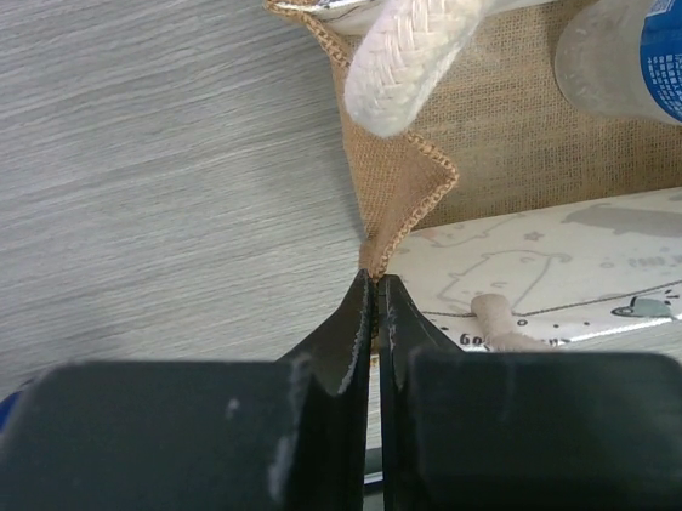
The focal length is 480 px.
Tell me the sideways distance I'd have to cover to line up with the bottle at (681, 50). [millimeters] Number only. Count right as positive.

101

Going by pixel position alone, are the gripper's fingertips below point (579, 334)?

no

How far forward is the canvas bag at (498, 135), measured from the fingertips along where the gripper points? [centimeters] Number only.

13.3

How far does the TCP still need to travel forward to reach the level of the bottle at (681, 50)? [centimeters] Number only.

6.1

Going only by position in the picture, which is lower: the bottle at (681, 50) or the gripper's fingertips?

the gripper's fingertips

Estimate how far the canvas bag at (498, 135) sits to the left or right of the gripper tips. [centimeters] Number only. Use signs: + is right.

6.7

